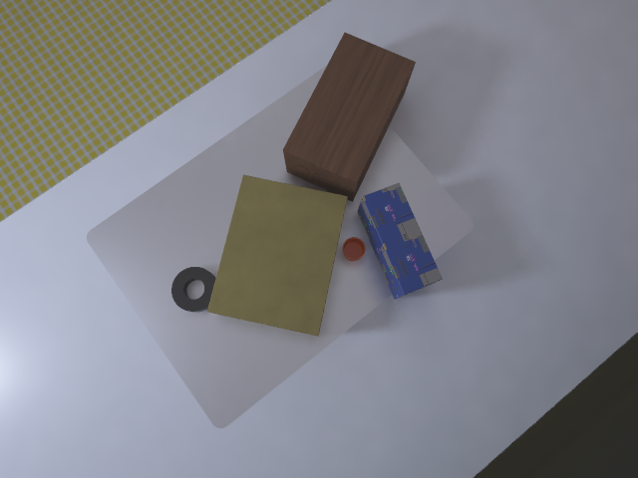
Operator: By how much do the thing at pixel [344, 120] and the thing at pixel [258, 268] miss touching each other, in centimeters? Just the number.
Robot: 1.5
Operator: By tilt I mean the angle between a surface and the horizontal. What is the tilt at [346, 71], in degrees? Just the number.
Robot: 0
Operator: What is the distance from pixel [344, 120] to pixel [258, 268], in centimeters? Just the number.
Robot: 25.0
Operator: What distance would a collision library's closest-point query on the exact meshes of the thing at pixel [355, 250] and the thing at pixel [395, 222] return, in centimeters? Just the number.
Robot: 1.3
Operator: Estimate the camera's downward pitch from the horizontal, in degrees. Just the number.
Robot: 78
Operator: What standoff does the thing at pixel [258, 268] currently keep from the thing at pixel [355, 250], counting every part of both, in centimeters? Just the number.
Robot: 0.8
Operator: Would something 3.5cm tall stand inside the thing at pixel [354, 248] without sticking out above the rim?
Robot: nope
